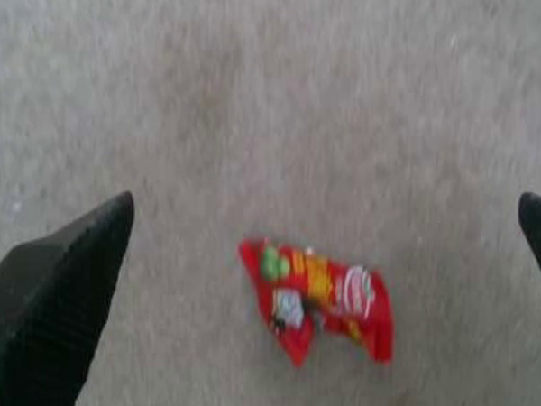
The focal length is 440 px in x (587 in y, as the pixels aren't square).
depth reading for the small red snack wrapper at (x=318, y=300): 20cm
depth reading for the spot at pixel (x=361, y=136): 21cm
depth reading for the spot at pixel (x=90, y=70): 22cm
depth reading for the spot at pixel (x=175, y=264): 20cm
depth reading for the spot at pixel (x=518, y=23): 22cm
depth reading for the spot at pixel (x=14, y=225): 20cm
